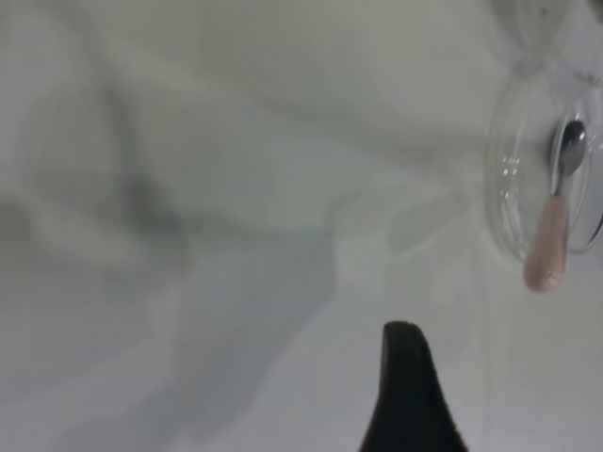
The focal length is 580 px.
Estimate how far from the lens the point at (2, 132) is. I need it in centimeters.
11.0 centimeters
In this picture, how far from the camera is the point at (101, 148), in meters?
0.124 meters
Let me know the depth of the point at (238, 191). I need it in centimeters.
15.0 centimeters
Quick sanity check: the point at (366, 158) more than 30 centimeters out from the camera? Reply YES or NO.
NO
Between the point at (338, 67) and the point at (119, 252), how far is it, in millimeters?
83 millimeters
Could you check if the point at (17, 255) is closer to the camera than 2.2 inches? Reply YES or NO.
NO
